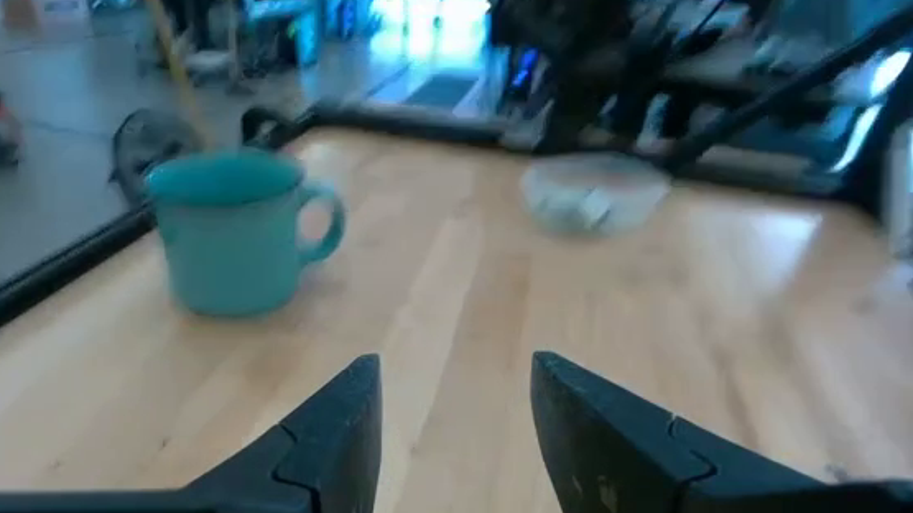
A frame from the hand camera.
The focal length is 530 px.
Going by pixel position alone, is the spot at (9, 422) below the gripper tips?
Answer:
yes
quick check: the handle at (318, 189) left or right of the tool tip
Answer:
left
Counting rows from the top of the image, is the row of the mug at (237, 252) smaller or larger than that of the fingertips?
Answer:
smaller
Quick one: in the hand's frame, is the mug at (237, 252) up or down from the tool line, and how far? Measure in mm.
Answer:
52 mm down
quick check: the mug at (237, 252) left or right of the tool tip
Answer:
left
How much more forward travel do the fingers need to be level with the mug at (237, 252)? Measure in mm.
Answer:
246 mm
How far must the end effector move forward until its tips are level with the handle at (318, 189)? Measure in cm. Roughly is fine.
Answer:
31 cm
